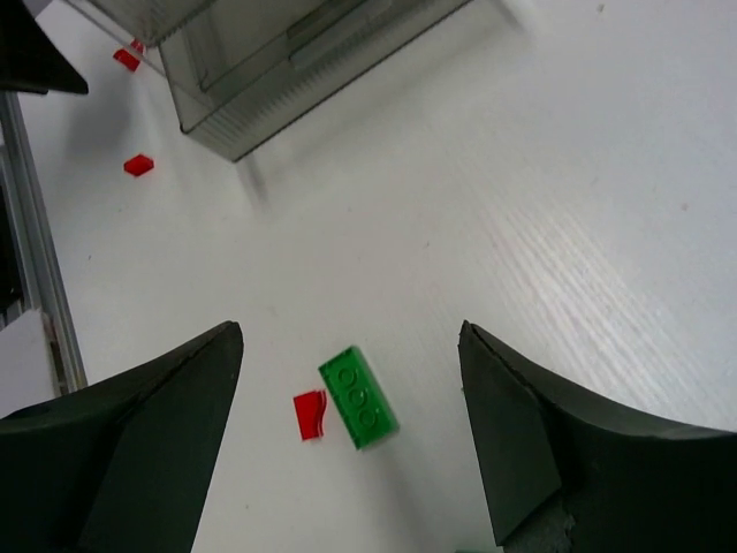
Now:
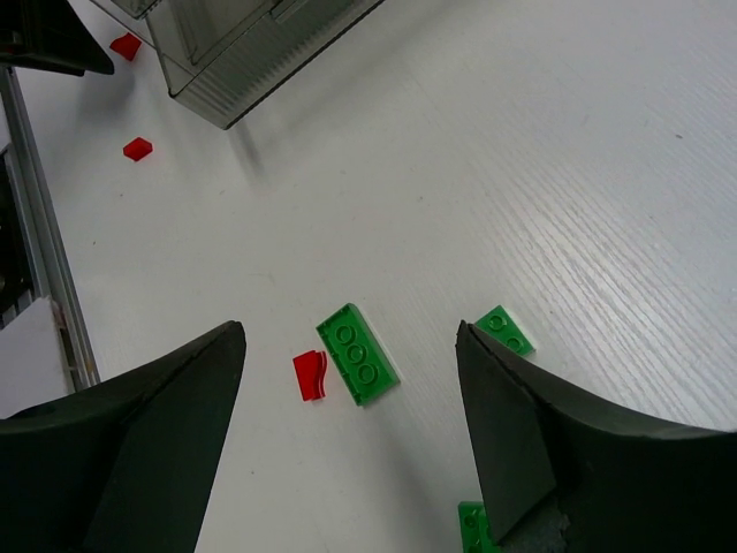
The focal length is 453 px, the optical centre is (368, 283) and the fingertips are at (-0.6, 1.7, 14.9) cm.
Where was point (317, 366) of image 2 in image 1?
[317, 407]
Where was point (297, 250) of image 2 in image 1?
[301, 285]
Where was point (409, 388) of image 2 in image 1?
[408, 434]
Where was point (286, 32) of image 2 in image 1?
[303, 77]
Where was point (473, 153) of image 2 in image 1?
[482, 203]
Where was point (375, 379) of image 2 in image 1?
[375, 424]
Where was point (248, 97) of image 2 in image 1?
[259, 132]
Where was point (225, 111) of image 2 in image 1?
[235, 145]
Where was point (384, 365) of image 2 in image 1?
[384, 410]
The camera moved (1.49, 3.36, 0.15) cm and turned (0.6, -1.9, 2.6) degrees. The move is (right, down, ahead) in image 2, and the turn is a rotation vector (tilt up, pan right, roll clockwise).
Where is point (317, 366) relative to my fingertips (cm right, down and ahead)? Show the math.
Same point in image 1: (317, 407)
Lens distortion: small
With the camera's turn undone = (317, 407) rotated by (-0.6, 1.9, -2.6) degrees = (338, 414)
Disparity in y = 414 - 366 = 48 px
Pixels from centre = 414 - 283 = 131 px
Depth = (focal length * move down - pixels from centre * move ahead) / disparity = (453 * 3.36 - 131 * 0.15) / 48 = (1522.08 - 19.65) / 48 = 1502.43 / 48 = 31.3 cm
Right of the camera = (x - centre x) * depth / focal length = (317 - 368) * 31.3 / 453 = -3.5 cm
Down from the camera = (y - centre y) * depth / focal length = (366 - 283) * 31.3 / 453 = 5.7 cm
Offset = (right, down, depth) - fingertips = (-3.5, 5.7, 31.3) - (-0.6, 1.7, 14.9) = (-2.9, 4.0, 16.4) cm
Would the fingertips close on that exact spot? no
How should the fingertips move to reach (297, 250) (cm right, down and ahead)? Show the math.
Same point in image 1: (301, 285)
Lens distortion: small
With the camera's turn undone = (301, 285) rotated by (-0.6, 1.9, -2.6) degrees = (317, 292)
Disparity in y = 292 - 250 = 42 px
Pixels from centre = 292 - 283 = 9 px
Depth = (focal length * move down - pixels from centre * move ahead) / disparity = (453 * 3.36 - 9 * 0.15) / 42 = (1522.08 - 1.35) / 42 = 1520.73 / 42 = 36.2 cm
Right of the camera = (x - centre x) * depth / focal length = (297 - 368) * 36.2 / 453 = -5.7 cm
Down from the camera = (y - centre y) * depth / focal length = (250 - 283) * 36.2 / 453 = -2.6 cm
Offset = (right, down, depth) - fingertips = (-5.7, -2.6, 36.2) - (-0.6, 1.7, 14.9) = (-5.1, -4.3, 21.3) cm
Would the fingertips close on that exact spot? no
